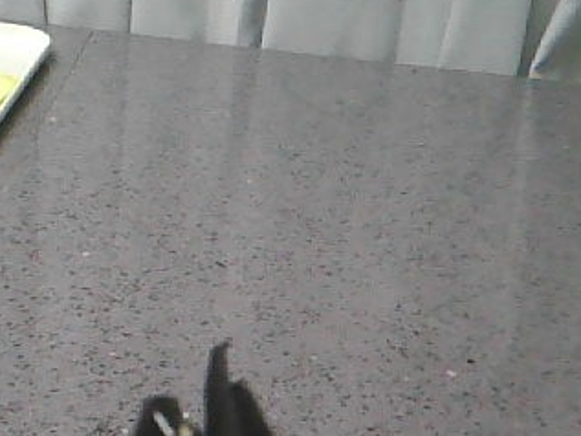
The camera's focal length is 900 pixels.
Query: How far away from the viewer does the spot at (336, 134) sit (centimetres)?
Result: Around 62.1 cm.
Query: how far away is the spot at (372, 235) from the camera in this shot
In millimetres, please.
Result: It's roughly 502 mm from the lens.
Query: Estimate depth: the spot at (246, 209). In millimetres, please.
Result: It's about 505 mm away.
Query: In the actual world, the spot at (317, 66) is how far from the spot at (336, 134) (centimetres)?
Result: My estimate is 13.7 cm.
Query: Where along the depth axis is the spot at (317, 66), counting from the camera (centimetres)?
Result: Somewhere near 74.0 cm.
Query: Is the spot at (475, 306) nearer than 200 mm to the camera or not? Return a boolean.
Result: False
